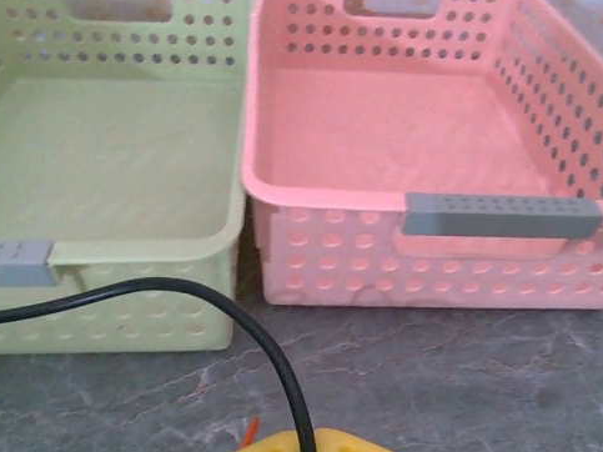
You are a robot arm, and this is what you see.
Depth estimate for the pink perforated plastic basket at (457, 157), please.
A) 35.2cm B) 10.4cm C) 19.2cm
A
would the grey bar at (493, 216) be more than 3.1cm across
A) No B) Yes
A
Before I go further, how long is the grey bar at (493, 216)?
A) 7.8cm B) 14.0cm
A
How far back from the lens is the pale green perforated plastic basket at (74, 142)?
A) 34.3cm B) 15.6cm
A
